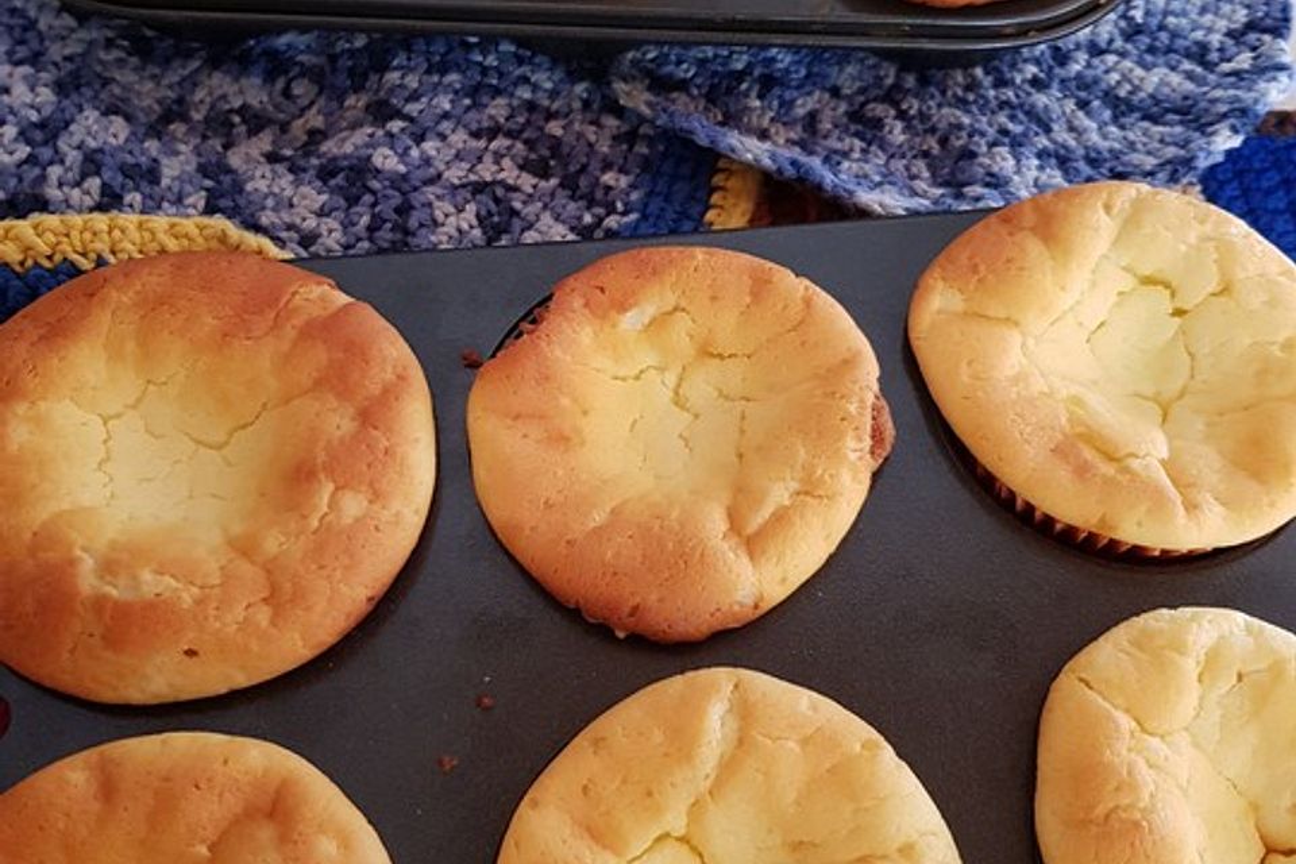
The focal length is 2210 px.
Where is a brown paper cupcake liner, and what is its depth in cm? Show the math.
Pixel: (1065, 528)
Edge pixels: (963, 452), (1206, 552)
Size in pixels = √((1206 - 963)² + (552 - 452)²) = 263 px
True size ≈ 4.6 cm
Depth = focal length × true size / size in pixels = 2210 × 4.6 / 263 = 38.7 cm
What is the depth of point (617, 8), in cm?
44.8
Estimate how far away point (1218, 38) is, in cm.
48.0
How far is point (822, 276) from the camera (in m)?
0.410
